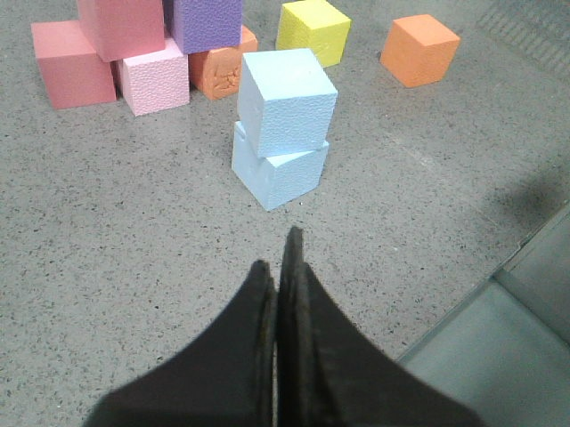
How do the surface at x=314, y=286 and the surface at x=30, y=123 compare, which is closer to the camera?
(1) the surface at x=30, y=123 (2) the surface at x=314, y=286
(2)
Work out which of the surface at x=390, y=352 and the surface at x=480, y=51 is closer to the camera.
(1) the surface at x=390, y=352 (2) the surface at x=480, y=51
(1)
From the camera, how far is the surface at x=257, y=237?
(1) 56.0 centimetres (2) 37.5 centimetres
(2)
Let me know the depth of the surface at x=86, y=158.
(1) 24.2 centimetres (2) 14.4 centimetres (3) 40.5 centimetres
(3)
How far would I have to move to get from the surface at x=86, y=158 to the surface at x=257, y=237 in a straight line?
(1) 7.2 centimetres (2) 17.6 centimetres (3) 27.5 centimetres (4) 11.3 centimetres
(2)
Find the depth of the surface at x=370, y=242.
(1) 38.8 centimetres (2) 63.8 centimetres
(1)
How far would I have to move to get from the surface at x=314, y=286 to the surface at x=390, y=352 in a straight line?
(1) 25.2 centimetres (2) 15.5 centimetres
(1)
